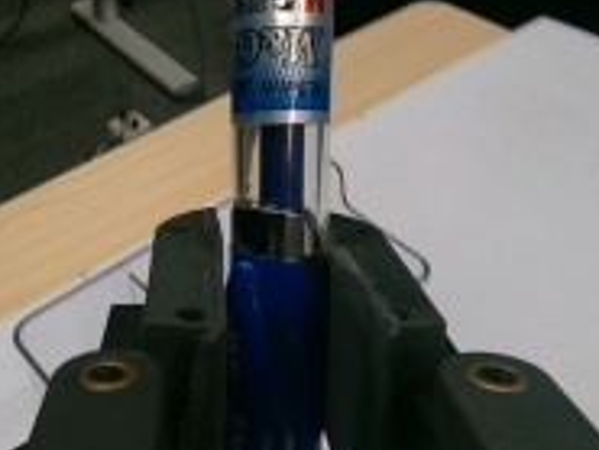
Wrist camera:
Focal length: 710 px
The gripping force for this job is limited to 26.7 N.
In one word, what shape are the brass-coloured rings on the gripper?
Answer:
Round
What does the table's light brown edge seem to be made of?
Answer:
Wood or wood-look laminate
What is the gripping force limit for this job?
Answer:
The gripping force limit is 26.7 N.
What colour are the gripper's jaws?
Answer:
Black or dark grey
Work out how far the blue pen at pixel (270,412) is from the camera's viewpoint.
Answer:
9.6 cm
